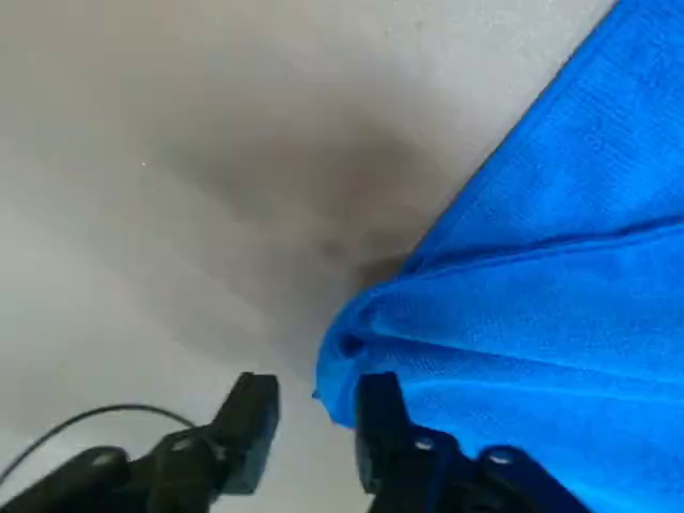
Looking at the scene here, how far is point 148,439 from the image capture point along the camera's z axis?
254 mm

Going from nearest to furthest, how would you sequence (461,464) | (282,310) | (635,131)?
(461,464)
(635,131)
(282,310)

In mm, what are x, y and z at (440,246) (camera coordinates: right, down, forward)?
(39, -6, 169)

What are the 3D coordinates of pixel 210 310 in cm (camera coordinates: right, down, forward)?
(-6.7, 2.5, 20.5)

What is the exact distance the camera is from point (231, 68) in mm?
156

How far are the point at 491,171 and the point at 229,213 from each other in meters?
0.11

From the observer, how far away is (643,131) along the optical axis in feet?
0.46

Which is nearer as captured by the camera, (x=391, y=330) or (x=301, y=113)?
(x=301, y=113)

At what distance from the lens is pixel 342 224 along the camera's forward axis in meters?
0.17

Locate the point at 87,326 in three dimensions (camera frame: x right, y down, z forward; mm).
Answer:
(-141, 36, 224)

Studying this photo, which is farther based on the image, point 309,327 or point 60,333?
point 60,333

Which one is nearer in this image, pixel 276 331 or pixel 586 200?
pixel 586 200

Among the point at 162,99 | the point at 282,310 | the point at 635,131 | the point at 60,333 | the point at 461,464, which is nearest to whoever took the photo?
the point at 461,464

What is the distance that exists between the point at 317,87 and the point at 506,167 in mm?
76

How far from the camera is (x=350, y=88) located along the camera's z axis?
15.2cm

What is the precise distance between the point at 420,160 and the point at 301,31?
0.207 ft

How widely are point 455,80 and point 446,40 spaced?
0.53 inches

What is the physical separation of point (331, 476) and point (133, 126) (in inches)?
8.26

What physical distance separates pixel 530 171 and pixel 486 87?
0.112 ft

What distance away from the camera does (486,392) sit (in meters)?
0.19

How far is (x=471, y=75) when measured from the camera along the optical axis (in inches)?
5.64

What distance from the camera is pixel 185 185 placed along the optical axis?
0.586ft

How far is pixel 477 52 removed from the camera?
140 millimetres
